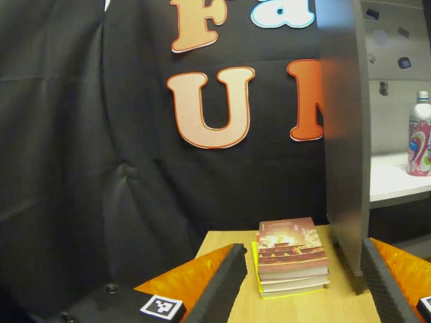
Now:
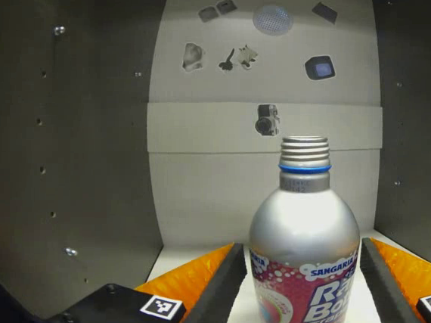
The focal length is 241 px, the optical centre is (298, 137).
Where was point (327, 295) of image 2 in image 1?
moved
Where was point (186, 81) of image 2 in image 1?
hidden
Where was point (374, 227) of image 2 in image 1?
out of view
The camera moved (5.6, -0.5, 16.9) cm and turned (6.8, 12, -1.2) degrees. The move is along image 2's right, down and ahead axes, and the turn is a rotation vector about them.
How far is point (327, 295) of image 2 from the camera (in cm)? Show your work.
Match in image 1: it moved, so can't triangulate
Depth ≈ 10.6 cm
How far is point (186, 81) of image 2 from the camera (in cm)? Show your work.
Match in image 1: hidden, so can't triangulate
Depth ≈ 30.5 cm
